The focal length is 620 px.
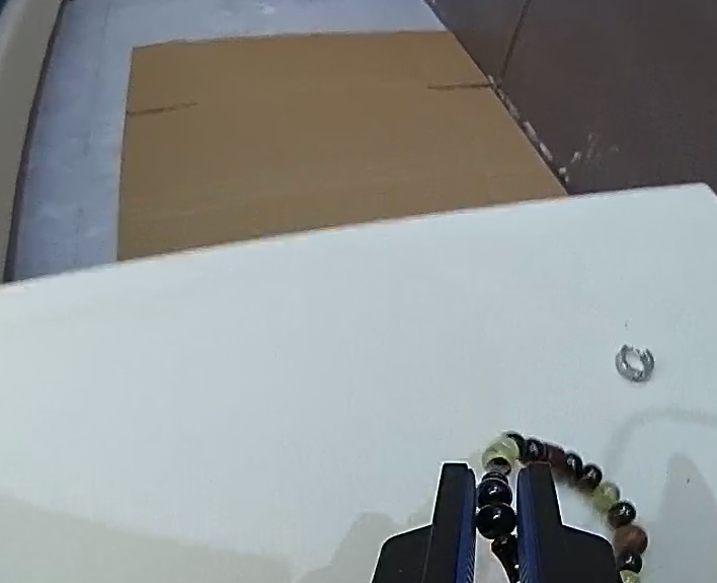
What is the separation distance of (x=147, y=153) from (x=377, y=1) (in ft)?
2.32

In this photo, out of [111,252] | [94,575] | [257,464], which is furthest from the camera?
[111,252]

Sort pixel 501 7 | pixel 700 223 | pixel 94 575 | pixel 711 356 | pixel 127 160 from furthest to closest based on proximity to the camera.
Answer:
pixel 501 7
pixel 127 160
pixel 700 223
pixel 711 356
pixel 94 575

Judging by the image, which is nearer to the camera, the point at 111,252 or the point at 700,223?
the point at 700,223

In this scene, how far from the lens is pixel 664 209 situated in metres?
0.24

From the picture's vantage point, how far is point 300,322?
0.632ft

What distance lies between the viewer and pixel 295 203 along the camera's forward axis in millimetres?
866

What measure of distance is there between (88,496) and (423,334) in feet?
0.37

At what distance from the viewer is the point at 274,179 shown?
2.934 feet

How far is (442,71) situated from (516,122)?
0.19 m

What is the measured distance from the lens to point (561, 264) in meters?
0.22

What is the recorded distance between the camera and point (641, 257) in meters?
0.23

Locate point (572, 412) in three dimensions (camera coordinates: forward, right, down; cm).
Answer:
(17.9, 6.5, 3.7)

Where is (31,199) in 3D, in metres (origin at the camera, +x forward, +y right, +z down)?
(0.833, -0.493, -0.137)

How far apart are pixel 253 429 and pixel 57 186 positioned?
0.83 m

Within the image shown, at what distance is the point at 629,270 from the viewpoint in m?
0.22

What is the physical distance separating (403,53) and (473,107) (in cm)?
21.1

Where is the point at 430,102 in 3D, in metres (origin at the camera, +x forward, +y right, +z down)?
(1.060, 0.119, -0.332)

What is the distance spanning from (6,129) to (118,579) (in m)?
0.71

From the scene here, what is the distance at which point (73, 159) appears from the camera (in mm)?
895

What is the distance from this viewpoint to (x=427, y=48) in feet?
3.91

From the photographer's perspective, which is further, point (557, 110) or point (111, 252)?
point (557, 110)

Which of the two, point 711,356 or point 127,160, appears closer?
point 711,356
